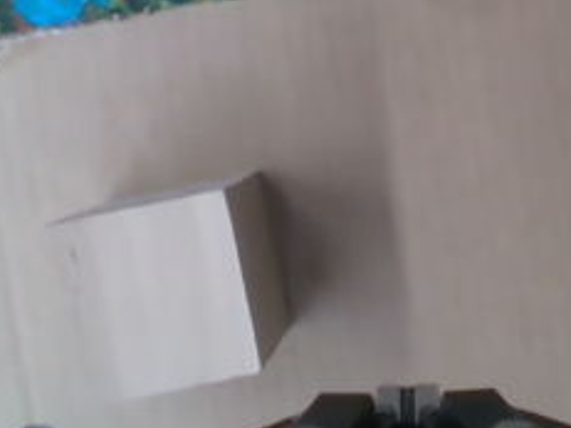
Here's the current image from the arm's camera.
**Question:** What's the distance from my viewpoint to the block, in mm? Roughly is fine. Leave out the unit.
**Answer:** 354

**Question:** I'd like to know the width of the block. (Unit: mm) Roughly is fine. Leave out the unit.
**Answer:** 72

